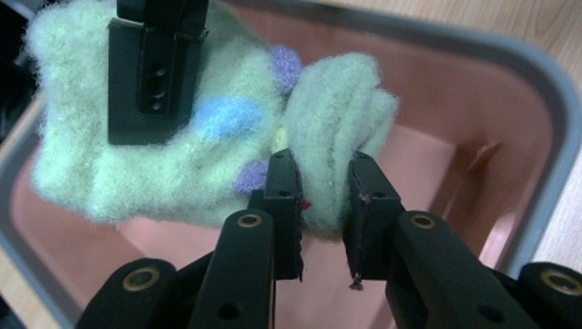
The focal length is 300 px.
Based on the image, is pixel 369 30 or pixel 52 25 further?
pixel 369 30

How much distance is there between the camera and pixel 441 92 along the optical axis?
152 millimetres

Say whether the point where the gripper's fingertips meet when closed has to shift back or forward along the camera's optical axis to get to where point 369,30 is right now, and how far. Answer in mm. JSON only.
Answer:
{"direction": "forward", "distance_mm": 31}

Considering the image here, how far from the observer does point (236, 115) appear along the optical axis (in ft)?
0.327

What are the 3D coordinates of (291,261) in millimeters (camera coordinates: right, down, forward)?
(0, 25, 78)

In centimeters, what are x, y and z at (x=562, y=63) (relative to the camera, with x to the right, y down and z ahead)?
(16.9, -6.3, 18.4)

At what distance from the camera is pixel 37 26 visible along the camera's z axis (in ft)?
0.286

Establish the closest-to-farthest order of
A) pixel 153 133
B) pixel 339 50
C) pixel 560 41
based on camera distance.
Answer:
pixel 153 133, pixel 339 50, pixel 560 41

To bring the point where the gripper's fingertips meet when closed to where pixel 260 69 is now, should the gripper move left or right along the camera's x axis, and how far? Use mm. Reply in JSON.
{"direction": "left", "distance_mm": 20}

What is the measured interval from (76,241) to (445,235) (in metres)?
0.226

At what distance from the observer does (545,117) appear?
0.365ft

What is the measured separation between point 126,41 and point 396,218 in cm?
8.3

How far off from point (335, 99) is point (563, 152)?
7.9 cm

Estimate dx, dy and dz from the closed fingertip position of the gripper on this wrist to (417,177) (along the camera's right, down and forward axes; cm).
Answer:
(7.1, 0.1, 7.6)

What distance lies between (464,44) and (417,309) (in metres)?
0.108

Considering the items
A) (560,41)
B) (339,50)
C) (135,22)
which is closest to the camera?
(135,22)

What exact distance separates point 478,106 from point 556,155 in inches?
1.96

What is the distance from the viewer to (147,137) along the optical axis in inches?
3.88

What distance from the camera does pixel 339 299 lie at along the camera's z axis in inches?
7.16

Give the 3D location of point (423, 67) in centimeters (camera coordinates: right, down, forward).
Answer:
(6.4, -4.7, 14.4)

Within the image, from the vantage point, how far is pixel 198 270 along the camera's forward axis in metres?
0.065

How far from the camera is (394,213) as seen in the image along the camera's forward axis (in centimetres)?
7.4

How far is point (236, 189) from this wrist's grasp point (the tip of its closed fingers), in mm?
33

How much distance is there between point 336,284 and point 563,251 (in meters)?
0.120

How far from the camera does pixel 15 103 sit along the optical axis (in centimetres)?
141.2

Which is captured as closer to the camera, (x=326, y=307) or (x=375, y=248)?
(x=375, y=248)

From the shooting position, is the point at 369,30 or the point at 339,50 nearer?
the point at 369,30
